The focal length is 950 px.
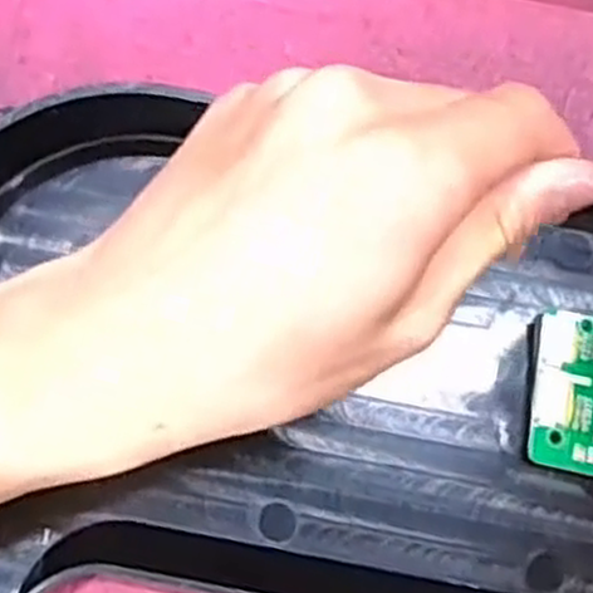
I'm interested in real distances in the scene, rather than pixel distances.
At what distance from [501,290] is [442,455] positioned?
56mm

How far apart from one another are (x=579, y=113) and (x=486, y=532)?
144 millimetres

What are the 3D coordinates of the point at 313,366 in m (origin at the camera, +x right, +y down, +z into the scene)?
(0.003, 0.015, 0.208)

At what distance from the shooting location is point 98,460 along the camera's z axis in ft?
0.696

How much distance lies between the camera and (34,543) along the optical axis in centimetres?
29.2

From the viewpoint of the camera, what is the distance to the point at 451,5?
0.334 metres

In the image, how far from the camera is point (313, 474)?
0.990ft

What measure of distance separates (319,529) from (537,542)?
6.6 centimetres

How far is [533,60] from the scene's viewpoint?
1.087 feet

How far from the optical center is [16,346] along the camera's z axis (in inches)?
8.45

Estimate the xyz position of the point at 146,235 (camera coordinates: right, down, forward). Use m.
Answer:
(-0.034, -0.014, 0.215)

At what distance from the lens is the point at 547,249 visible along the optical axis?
0.319m

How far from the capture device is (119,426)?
0.689 ft

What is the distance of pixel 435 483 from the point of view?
0.305m

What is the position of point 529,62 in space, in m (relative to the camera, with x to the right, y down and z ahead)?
(0.081, -0.082, 0.331)
